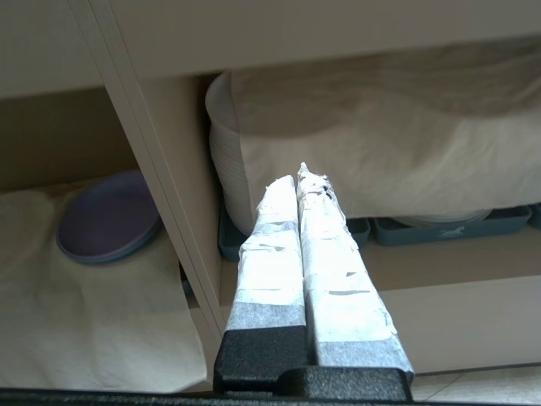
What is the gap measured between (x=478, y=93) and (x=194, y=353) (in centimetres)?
60.7

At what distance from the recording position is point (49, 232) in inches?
24.64

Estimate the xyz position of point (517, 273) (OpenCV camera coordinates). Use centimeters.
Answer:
(39.3, 11.2, 57.7)

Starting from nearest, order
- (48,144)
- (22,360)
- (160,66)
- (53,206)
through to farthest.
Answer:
(160,66) → (22,360) → (53,206) → (48,144)

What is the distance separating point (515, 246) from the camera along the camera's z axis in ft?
2.00

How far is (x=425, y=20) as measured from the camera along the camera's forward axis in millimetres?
287

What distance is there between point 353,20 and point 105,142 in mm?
630

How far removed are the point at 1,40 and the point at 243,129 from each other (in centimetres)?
28.4

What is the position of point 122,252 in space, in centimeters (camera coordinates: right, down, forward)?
(-23.0, 7.8, 55.9)

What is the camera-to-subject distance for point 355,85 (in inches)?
21.64

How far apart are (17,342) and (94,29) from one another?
534mm

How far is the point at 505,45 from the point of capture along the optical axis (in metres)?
0.59

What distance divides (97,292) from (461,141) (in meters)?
0.58

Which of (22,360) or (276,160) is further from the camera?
(22,360)

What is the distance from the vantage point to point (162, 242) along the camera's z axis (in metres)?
0.58

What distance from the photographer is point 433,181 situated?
0.52 meters

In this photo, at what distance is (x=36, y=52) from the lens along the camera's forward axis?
0.29m

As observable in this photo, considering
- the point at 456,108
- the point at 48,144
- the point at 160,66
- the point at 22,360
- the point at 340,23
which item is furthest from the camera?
the point at 48,144

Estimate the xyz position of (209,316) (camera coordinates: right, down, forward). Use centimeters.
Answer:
(-10.0, 18.6, 59.2)

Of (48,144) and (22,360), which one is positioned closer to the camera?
(22,360)

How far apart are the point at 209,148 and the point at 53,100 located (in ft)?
1.12

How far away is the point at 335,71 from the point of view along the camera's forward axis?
0.58 m

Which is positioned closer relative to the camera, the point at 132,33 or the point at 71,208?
the point at 132,33
